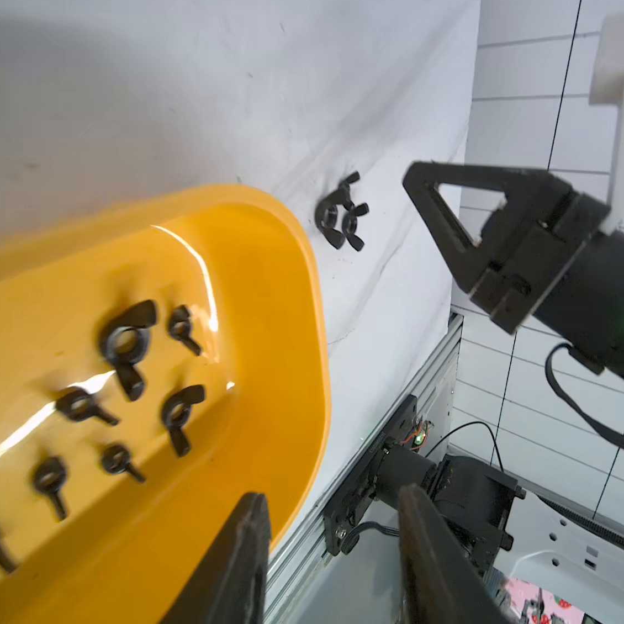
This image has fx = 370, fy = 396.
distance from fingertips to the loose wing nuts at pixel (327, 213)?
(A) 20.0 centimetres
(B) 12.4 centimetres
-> A
